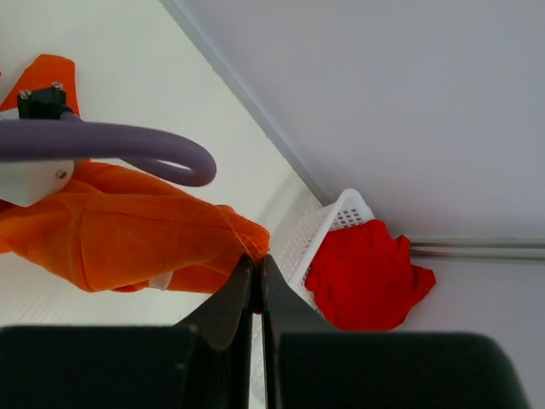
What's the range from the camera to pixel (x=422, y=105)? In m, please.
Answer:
0.477 metres
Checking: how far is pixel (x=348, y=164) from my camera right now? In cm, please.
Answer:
62.4 centimetres
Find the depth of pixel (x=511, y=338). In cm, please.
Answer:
54.4 centimetres
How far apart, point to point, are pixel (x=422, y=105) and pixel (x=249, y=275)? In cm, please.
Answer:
43.9 centimetres
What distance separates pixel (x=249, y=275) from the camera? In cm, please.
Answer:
11.3 centimetres
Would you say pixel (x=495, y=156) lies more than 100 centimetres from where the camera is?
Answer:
no
